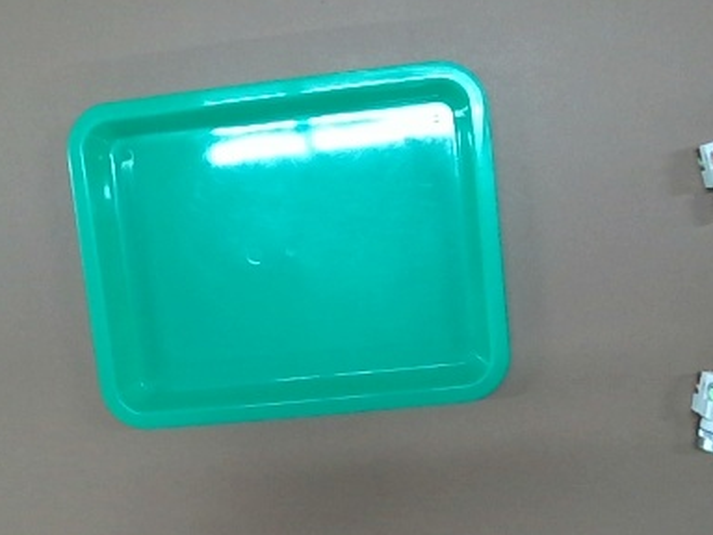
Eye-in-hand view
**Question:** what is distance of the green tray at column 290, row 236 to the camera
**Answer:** Measured from the camera, the green tray at column 290, row 236 is 59.2 centimeters away.

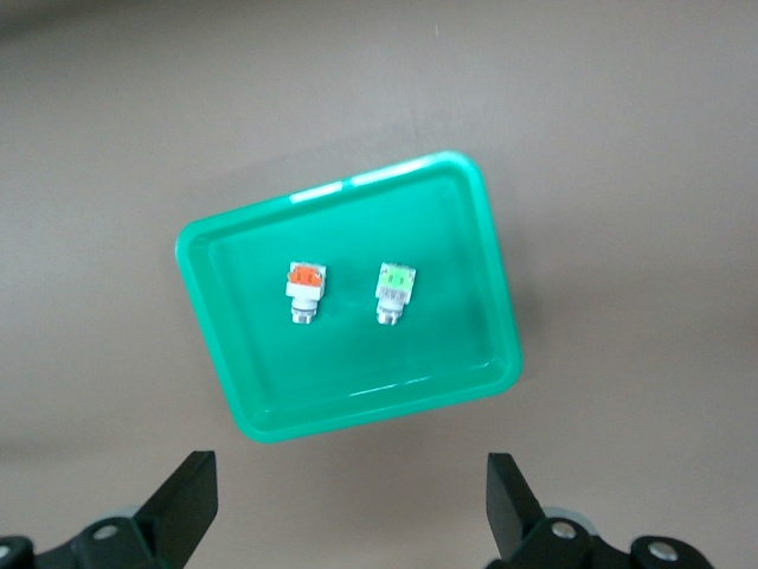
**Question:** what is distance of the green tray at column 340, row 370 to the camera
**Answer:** Measured from the camera, the green tray at column 340, row 370 is 53.6 centimeters away.

